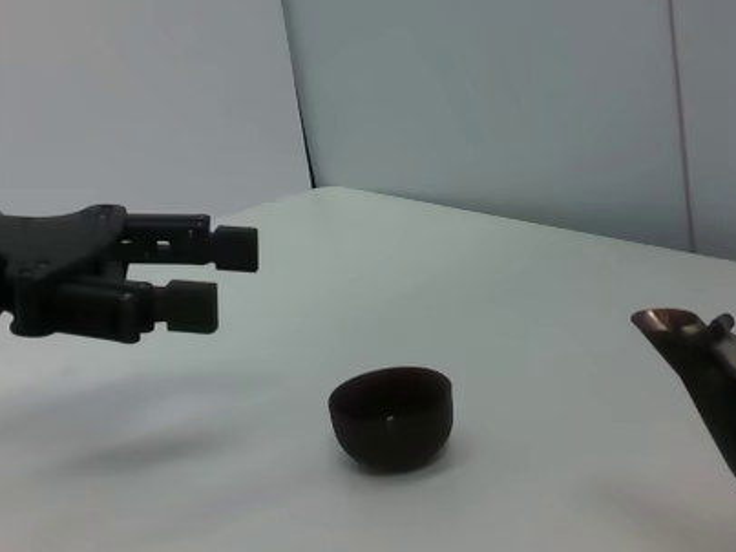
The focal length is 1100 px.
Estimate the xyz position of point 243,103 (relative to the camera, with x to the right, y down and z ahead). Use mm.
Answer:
(-104, -144, 914)

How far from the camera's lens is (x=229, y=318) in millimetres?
661

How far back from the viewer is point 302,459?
46.9 centimetres

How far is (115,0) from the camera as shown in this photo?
0.83 m

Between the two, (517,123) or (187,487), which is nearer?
(187,487)

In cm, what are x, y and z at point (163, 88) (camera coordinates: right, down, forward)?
(-16.2, -14.9, 86.9)

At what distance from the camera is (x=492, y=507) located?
41.1 centimetres

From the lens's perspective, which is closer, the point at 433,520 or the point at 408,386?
the point at 433,520

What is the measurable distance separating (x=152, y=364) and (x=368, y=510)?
22.2cm

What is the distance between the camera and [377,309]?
0.64 metres

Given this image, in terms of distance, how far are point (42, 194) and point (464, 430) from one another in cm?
47.5

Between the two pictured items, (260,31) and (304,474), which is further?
(260,31)

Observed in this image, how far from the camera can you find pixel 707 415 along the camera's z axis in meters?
0.25

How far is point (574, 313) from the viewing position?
584 mm

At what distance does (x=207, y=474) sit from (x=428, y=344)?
0.15 meters

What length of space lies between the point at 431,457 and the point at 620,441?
0.07 metres

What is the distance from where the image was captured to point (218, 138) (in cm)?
90.6

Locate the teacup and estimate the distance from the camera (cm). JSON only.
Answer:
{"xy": [393, 419], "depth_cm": 43.0}
